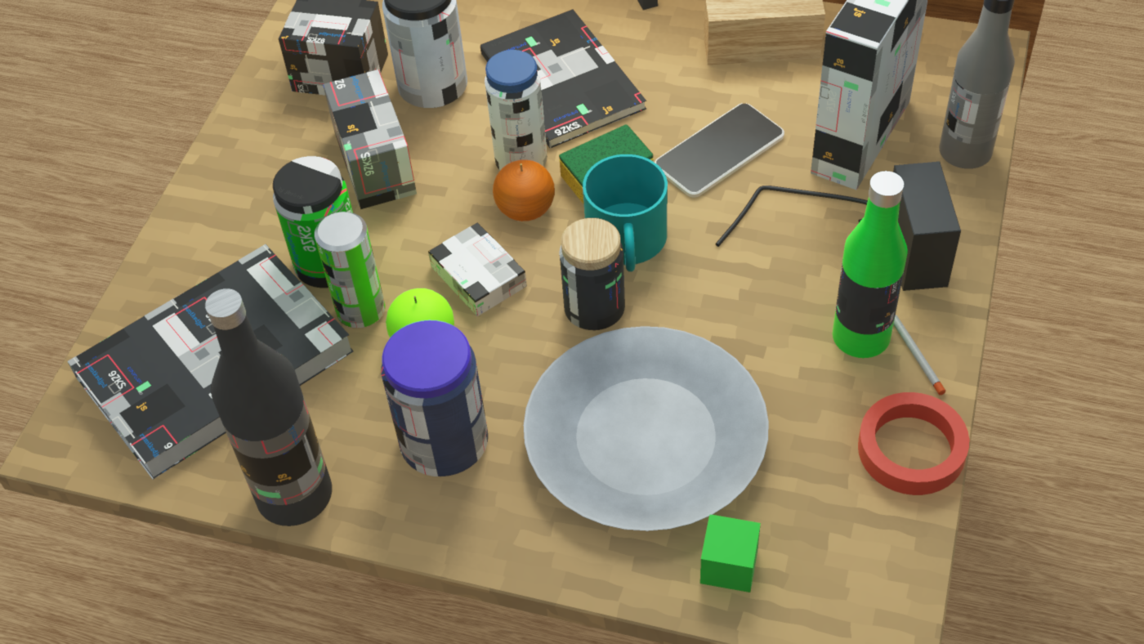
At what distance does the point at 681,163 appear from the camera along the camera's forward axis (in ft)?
5.671

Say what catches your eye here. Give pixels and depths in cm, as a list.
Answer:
- jar (306, 207): 154.7 cm

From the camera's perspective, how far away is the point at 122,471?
1519 millimetres

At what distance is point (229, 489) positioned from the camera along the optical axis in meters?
1.500

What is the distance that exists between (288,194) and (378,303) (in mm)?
149

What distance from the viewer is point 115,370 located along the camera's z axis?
156.0 centimetres

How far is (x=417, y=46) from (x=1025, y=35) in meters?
0.737

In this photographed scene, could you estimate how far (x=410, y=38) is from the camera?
1.722 m

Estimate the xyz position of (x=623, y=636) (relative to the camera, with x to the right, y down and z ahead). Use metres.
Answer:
(0.081, 0.489, 2.360)

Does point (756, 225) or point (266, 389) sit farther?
point (756, 225)

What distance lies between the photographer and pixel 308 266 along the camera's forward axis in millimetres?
1619

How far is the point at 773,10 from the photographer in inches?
70.42

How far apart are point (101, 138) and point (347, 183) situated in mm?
1530

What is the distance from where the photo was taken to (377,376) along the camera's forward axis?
157.6cm

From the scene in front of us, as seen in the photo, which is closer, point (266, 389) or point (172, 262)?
point (266, 389)

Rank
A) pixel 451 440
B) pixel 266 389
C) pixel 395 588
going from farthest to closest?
pixel 395 588 → pixel 451 440 → pixel 266 389

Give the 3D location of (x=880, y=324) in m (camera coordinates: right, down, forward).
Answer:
(0.309, 0.003, 1.518)

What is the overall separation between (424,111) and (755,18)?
40.7 centimetres
